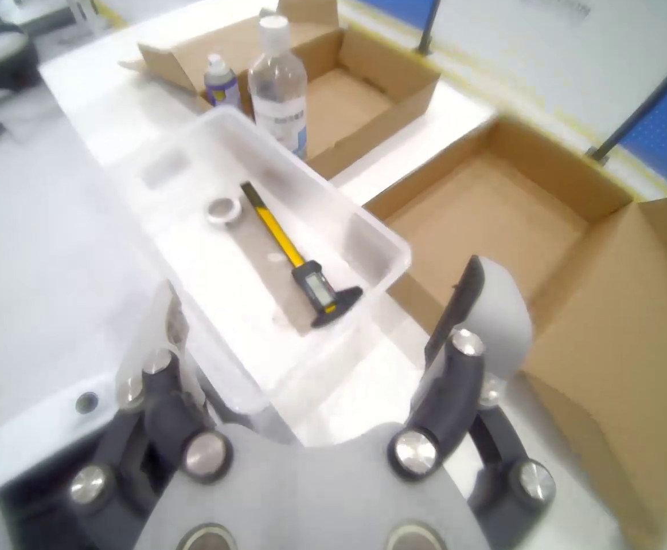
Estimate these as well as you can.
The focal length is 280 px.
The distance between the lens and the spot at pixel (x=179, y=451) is 0.061 metres.
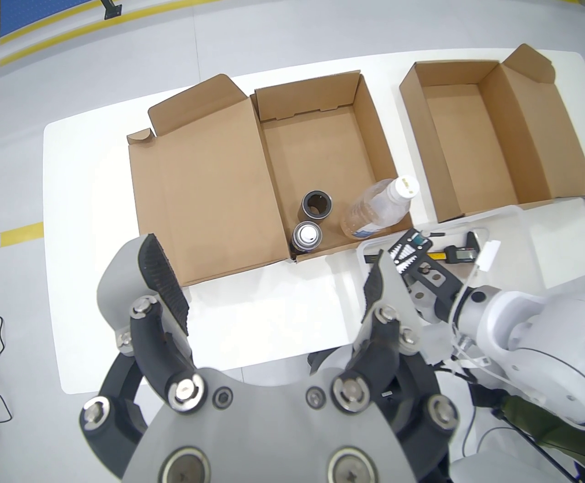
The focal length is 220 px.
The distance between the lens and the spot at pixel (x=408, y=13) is 1.432 metres.
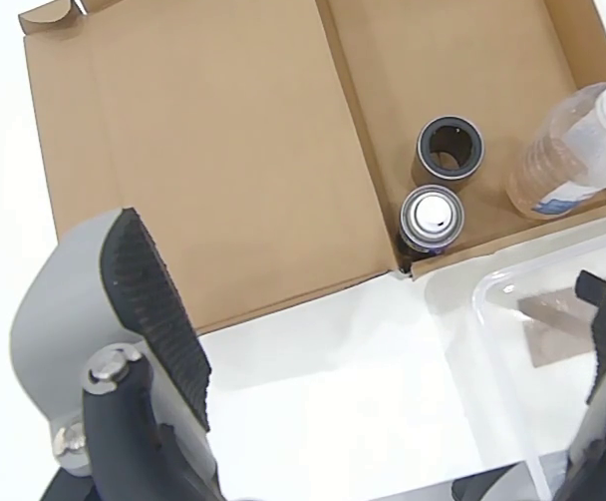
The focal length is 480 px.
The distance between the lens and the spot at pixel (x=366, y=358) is 0.409 metres.
